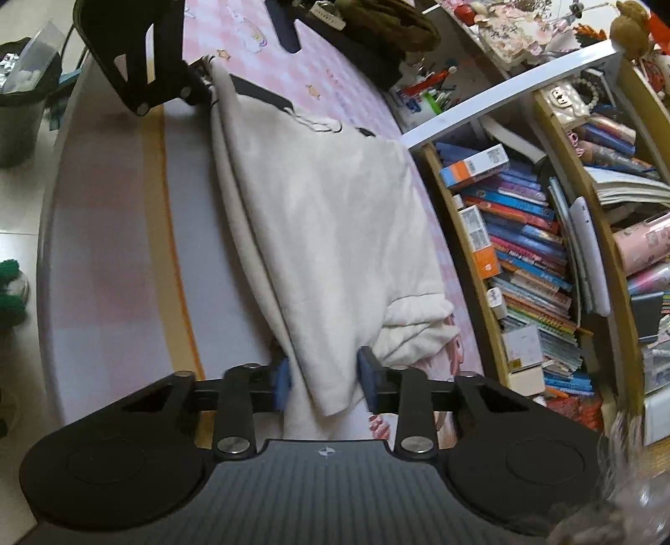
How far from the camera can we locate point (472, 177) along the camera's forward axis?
54.8 cm

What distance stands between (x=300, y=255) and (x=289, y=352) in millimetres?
49

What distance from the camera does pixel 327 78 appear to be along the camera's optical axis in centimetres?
39.3

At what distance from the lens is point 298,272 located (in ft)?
0.477

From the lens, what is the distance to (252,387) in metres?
0.086

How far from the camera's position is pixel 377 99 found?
584 mm

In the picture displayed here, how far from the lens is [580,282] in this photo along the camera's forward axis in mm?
439

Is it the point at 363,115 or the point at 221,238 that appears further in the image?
the point at 363,115

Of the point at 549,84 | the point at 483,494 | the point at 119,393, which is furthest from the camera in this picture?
the point at 549,84

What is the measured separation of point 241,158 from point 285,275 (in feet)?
0.224

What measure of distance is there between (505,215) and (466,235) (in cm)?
11.0

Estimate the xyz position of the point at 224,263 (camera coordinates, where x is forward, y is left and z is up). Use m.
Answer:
(0.153, 0.051, 0.008)

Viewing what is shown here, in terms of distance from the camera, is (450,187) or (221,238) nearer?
(221,238)

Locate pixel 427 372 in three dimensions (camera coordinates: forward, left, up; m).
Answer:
(0.306, -0.108, -0.098)

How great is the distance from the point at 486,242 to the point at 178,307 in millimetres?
577

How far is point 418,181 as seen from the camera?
1.848ft

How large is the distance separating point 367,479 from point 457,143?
758 mm

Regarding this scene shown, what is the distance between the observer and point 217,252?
6.02 inches

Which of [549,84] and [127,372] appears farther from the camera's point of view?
[549,84]

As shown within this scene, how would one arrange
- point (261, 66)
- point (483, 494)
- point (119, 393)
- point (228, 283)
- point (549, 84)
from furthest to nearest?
point (549, 84) → point (261, 66) → point (228, 283) → point (119, 393) → point (483, 494)

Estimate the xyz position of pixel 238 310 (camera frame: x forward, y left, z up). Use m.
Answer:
(0.151, 0.043, -0.016)

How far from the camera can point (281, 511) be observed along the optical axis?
40mm

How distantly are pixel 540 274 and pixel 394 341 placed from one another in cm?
48.7
